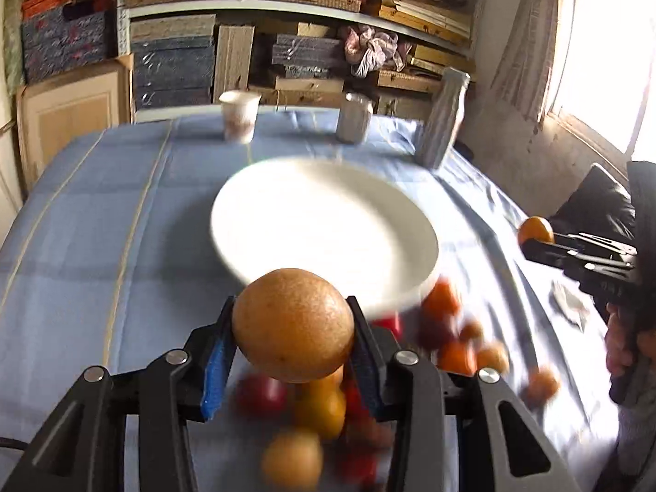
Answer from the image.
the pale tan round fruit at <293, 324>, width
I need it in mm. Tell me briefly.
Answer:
39mm or so.
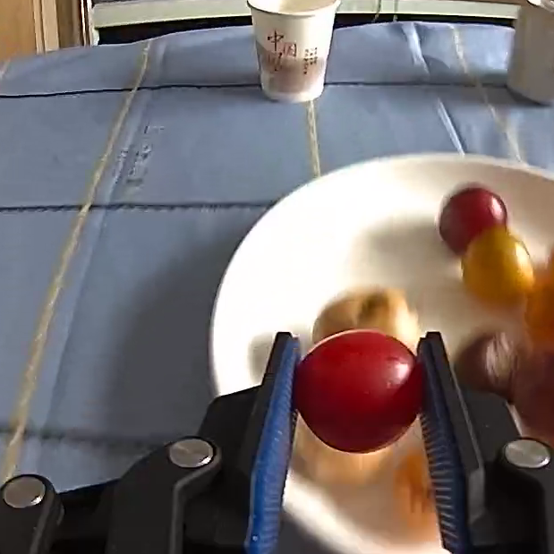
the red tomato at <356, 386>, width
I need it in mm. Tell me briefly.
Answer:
26mm or so.
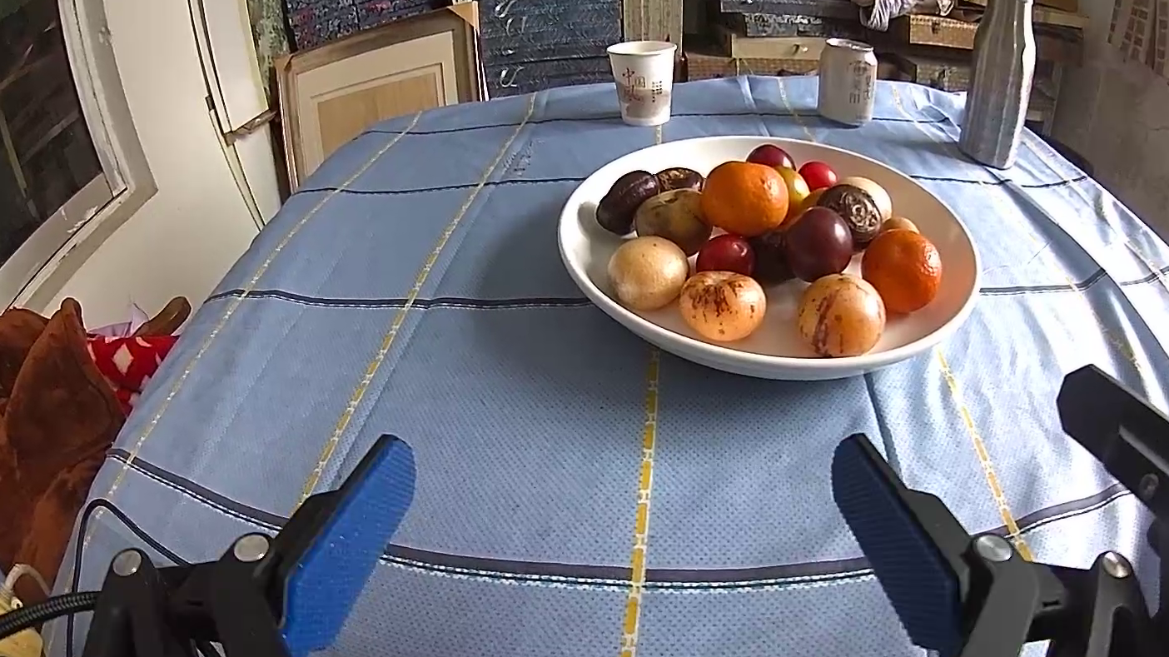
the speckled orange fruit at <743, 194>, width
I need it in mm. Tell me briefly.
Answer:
46mm or so.
